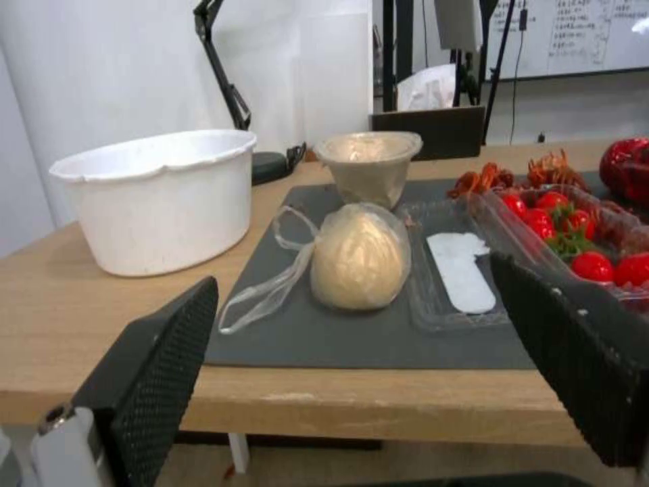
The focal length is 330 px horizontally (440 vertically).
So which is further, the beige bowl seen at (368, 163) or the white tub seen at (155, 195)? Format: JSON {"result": "beige bowl"}
